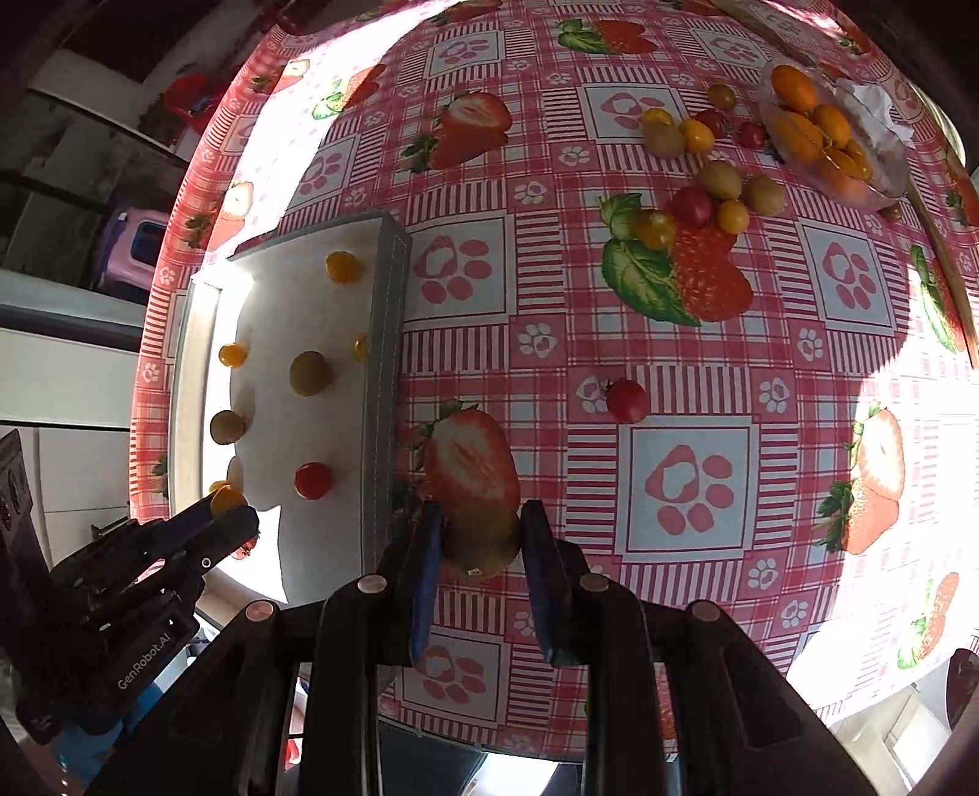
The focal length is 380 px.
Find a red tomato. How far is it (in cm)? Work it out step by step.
Position in the image: (627, 401)
Opposite edges: (616, 380), (637, 422)
Apparent span = √((637 − 616)² + (422 − 380)²) = 47 px
Physical span ≈ 2.1 cm
Distance = focal length × physical span ÷ apparent span = 380 × 2.1 ÷ 47 = 17.0 cm
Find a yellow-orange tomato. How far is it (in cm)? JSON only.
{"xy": [698, 136], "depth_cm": 14.8}
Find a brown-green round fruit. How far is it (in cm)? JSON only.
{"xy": [719, 178], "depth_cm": 14.3}
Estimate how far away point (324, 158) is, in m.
0.25
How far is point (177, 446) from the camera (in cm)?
23.9
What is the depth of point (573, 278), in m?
0.18
